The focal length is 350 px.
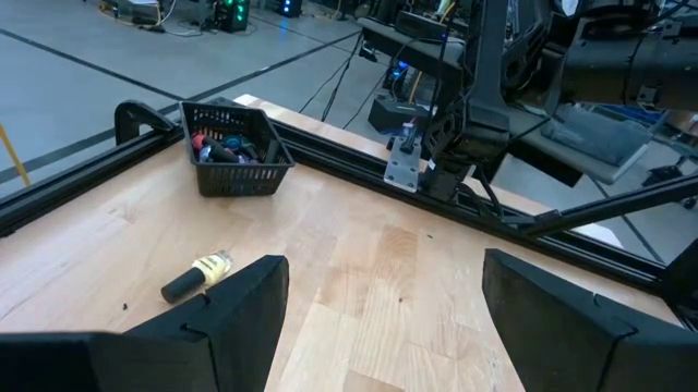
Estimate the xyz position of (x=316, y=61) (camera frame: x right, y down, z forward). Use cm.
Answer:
(-43.1, -169.9, 432.7)

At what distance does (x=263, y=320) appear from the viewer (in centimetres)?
8.2

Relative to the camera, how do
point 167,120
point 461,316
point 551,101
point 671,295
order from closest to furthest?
point 551,101 → point 461,316 → point 167,120 → point 671,295

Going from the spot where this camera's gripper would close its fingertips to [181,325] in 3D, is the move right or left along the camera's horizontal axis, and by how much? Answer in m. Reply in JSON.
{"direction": "left", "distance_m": 0.040}

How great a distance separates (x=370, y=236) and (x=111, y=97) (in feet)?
8.146

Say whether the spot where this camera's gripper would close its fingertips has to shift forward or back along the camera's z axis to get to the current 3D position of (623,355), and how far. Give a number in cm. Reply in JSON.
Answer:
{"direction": "back", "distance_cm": 5.2}

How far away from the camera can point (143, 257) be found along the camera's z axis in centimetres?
31.1

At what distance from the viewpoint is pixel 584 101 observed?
0.304 m

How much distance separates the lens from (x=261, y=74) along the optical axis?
11.032 ft

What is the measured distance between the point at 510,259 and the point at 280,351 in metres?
0.230

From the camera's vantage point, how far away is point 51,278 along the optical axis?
270 mm

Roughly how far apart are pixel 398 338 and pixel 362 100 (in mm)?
3284

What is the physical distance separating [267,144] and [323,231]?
0.146 metres

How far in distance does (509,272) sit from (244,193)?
36.7 cm

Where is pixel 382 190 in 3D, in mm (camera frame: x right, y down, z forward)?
(44, -14, 517)

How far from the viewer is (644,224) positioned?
2762 millimetres

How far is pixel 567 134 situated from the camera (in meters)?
0.785

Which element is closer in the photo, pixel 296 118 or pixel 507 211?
pixel 507 211

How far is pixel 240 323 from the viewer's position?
70 millimetres

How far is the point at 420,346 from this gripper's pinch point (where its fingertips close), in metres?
0.243

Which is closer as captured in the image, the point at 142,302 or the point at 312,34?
the point at 142,302

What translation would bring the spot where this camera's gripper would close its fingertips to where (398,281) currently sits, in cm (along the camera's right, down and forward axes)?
(4.0, 6.9, 27.0)

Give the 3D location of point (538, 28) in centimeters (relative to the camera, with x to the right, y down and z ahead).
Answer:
(17.9, -16.5, 33.7)

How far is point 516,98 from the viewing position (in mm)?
378

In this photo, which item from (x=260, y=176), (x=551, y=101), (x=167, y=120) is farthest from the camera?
(x=167, y=120)

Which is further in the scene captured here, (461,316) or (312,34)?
(312,34)

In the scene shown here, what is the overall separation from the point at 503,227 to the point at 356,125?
8.206 ft
